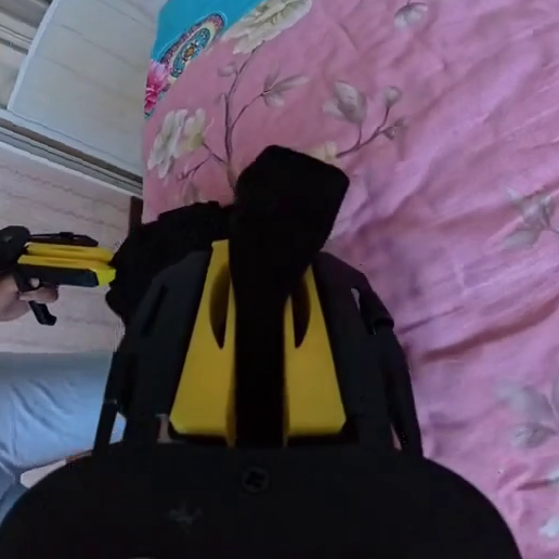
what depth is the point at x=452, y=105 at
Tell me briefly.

The point at x=452, y=105 sits 15.9 cm from the camera.

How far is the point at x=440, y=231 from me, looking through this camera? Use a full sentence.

The point at x=440, y=231 has a depth from the camera of 16.3 cm.

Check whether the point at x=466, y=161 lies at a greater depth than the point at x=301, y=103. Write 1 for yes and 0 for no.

0

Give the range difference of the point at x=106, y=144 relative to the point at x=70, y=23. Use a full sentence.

The difference in camera distance, the point at x=106, y=144 minus the point at x=70, y=23, is 56.0 cm.

